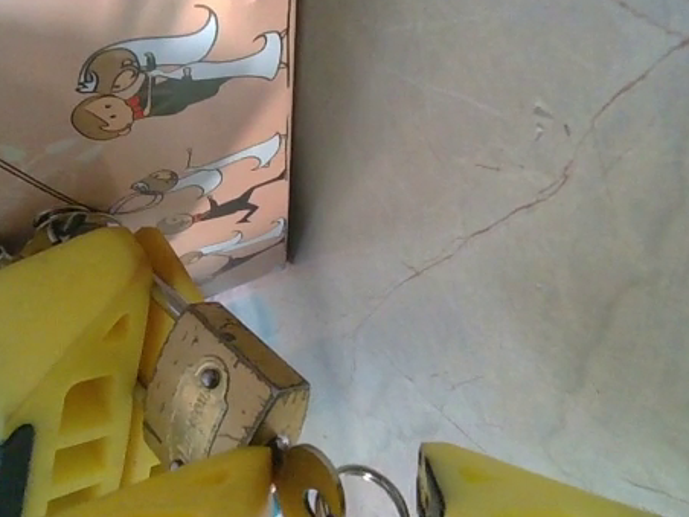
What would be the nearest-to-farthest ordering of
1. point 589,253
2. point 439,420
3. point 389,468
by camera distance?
point 589,253
point 439,420
point 389,468

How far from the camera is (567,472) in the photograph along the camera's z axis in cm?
11.4

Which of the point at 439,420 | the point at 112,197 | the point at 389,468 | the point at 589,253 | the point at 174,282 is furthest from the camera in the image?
the point at 389,468

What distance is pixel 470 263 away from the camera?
12.3cm

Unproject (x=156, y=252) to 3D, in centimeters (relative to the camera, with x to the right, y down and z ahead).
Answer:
(-3.7, -0.1, 11.8)

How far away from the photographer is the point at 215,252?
0.186 metres

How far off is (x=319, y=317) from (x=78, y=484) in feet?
0.431

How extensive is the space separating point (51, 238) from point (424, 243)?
82mm

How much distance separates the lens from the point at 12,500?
0.345ft

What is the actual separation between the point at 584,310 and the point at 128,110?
91 mm

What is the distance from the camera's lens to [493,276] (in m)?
0.117

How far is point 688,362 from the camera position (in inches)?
3.18

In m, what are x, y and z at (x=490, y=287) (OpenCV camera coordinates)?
(0.029, 0.006, 0.119)

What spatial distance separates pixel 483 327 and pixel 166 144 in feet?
0.258

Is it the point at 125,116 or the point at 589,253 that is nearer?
the point at 589,253

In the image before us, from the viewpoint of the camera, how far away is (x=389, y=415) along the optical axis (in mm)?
199

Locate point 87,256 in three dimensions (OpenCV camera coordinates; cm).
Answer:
(-4.9, 0.0, 11.3)

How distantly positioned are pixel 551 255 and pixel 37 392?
0.296 ft

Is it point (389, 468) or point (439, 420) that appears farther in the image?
point (389, 468)

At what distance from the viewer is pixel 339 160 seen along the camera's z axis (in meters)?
0.169

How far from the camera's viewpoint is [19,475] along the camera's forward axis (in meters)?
0.104

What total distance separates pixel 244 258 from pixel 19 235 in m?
0.085
